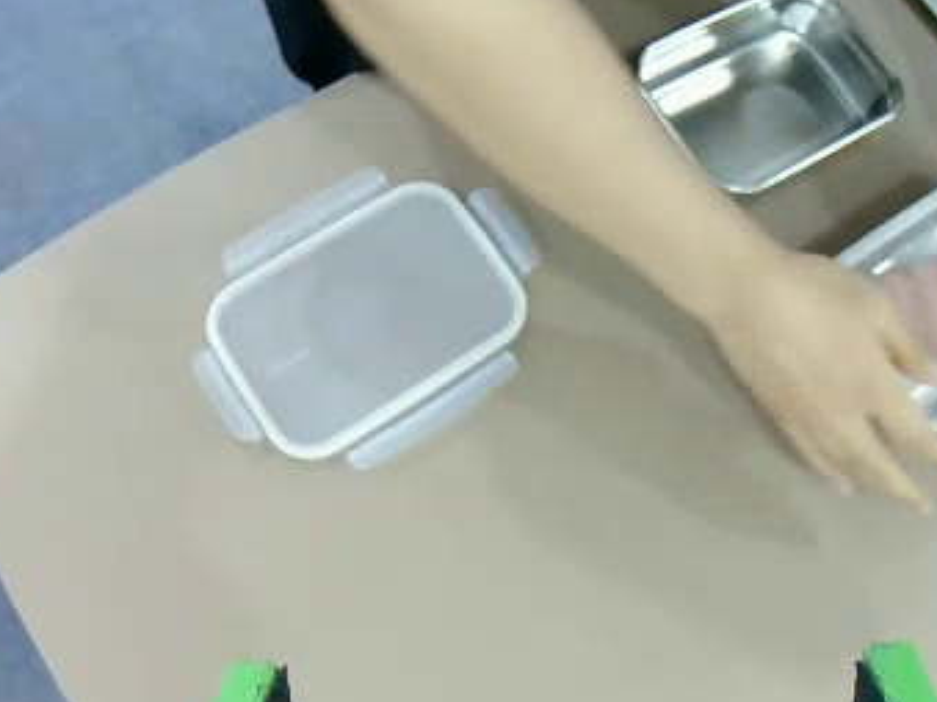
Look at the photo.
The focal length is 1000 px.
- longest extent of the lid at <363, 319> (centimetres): 18.8
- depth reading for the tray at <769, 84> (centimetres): 72.5
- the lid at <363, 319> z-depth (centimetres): 62.1
